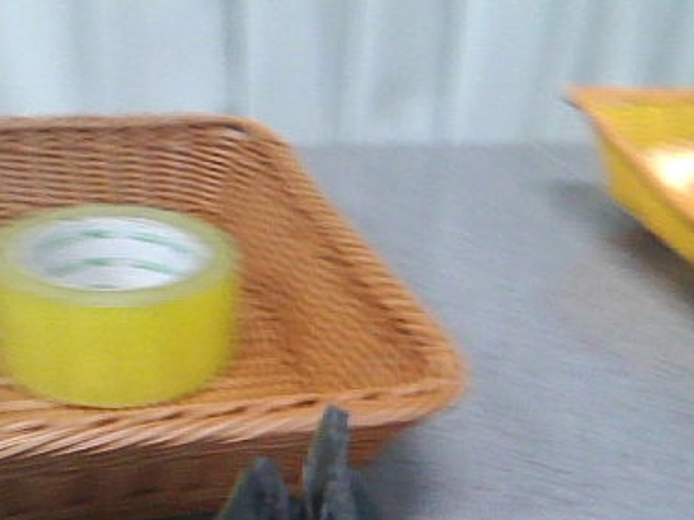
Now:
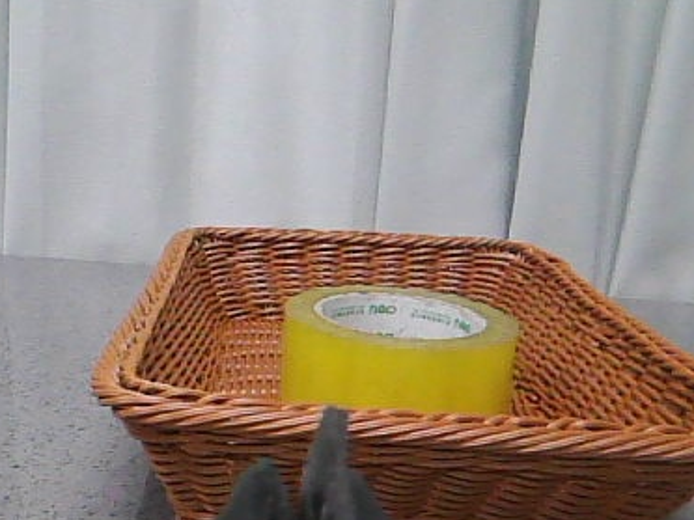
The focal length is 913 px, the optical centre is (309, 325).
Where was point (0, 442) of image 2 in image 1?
out of view
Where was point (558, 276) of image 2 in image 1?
[281, 168]
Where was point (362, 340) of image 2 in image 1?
[72, 301]
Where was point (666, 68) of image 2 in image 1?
out of view
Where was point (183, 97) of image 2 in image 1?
out of view
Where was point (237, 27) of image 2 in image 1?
out of view
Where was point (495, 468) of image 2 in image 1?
[211, 457]
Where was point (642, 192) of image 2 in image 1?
[370, 37]
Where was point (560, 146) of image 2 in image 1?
out of view
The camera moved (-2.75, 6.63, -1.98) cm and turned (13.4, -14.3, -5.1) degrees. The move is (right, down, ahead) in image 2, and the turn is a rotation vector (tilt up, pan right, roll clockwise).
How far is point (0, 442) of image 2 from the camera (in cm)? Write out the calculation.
Same point in image 1: out of view, so can't triangulate
Depth by eye ≈ 42.1 cm
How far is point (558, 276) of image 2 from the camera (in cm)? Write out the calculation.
Same point in image 1: (281, 168)
Lens distortion: small
Corrected for the turn = (281, 168) rotated by (-13.4, 14.3, 5.1) degrees = (517, 391)
Disparity in y = 391 − 276 = 115 px
Pixels from centre = 391 − 325 = 66 px
Depth = (focal length × move down − pixels from centre × move ahead) / disparity = (913 × 6.63 − 66 × (-1.98)) / 115 = (6053.19 − (-130.68)) / 115 = 6183.87 / 115 = 53.8 cm
